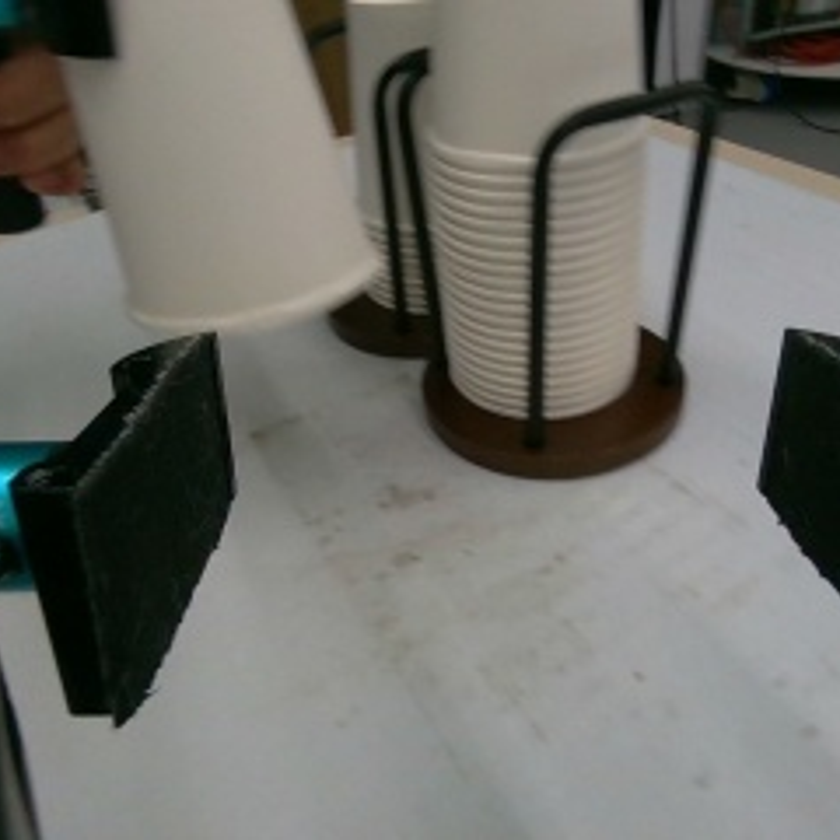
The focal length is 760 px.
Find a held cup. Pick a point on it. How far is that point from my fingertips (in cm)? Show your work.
Where the fingertips would meet: at (496, 463), depth ≈ 11.2 cm
Held cup: at (208, 159), depth ≈ 18.3 cm
Forward = object depth − fingertip depth = 18.3 − 11.2 = 7.1 cm
Right of the fingertips ≈ -6.4 cm
Down from the fingertips ≈ -6.9 cm
Distance = √(forward² + right² + down²) = √(7.1² + (-6.4)² + (-6.9)²) = 11.8 cm
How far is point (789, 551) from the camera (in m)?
0.24
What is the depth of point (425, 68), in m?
0.26
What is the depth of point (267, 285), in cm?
19.7
